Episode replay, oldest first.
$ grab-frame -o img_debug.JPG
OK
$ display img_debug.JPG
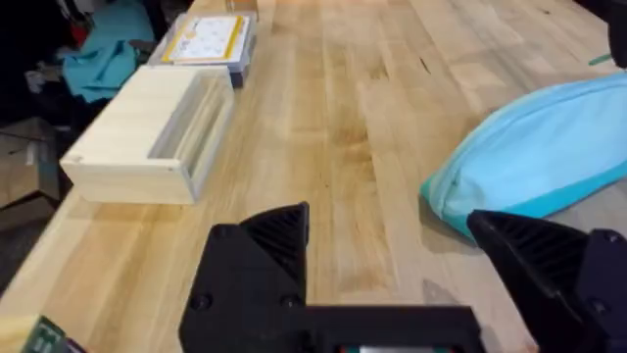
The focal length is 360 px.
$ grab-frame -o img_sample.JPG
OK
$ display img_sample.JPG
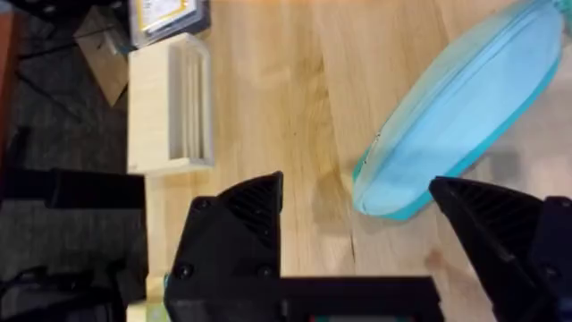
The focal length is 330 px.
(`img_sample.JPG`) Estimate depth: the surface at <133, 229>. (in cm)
166.9
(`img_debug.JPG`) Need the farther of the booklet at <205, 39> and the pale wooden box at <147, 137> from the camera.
booklet
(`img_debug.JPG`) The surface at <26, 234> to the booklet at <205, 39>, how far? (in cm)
144.4
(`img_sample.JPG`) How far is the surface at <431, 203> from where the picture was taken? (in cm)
33.0
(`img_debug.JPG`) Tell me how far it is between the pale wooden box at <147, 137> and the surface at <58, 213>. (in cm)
11.8
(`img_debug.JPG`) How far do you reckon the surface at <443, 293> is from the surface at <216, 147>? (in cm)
27.6
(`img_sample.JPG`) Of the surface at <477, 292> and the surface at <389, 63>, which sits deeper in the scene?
surface at <389, 63>
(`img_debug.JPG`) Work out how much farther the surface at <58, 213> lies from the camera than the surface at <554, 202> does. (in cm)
4.8
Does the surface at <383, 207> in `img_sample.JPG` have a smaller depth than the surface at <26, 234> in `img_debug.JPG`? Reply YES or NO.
YES
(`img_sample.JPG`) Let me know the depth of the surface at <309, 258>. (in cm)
37.6
